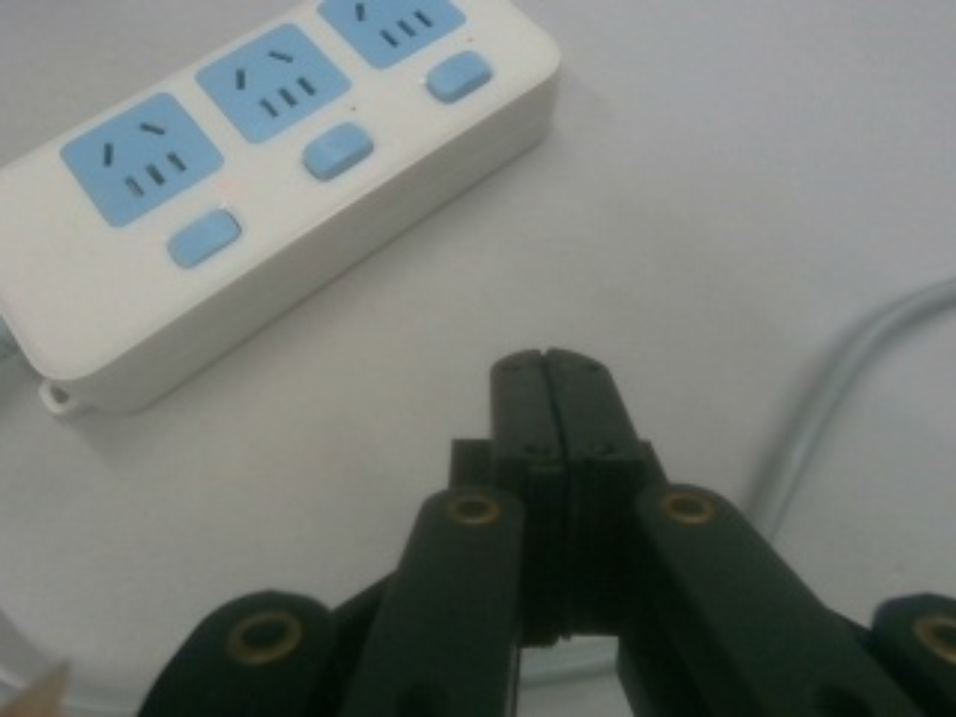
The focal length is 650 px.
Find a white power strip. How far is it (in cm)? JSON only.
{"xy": [171, 222], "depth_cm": 16.7}
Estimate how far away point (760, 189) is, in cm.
20.9
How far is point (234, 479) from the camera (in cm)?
17.3
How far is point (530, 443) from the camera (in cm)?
8.6
